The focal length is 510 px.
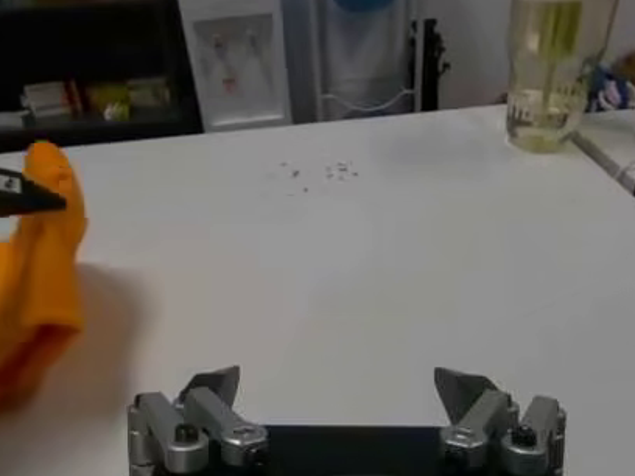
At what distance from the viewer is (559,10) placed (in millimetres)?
515

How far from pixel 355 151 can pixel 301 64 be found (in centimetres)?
144.9

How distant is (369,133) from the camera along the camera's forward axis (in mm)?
692

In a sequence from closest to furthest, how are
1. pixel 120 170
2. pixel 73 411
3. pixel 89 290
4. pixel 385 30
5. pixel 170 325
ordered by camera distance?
pixel 73 411 → pixel 170 325 → pixel 89 290 → pixel 120 170 → pixel 385 30

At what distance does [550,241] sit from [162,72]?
5.898 feet

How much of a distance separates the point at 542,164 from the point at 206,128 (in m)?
1.338

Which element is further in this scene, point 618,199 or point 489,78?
point 489,78

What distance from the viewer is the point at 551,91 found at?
56.5 cm

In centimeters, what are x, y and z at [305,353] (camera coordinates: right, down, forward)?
(-0.8, 8.4, 36.6)

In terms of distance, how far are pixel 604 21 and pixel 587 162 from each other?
146mm

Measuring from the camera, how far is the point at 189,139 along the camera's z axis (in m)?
0.723

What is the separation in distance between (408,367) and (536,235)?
0.666ft

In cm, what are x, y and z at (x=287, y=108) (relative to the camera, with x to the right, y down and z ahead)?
(-10.2, -43.4, 172.4)

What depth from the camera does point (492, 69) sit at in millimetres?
2033

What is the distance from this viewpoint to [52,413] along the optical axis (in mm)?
337

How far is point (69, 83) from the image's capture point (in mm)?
1885

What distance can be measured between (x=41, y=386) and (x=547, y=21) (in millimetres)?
568

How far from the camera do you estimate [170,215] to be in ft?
1.803

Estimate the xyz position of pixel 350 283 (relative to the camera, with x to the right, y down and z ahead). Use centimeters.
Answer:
(2.8, 3.9, 43.0)

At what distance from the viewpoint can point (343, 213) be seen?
0.524 meters

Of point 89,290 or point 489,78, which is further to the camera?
point 489,78

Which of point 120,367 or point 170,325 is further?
point 170,325

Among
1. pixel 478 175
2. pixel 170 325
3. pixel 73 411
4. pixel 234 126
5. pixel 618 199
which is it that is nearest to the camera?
pixel 73 411
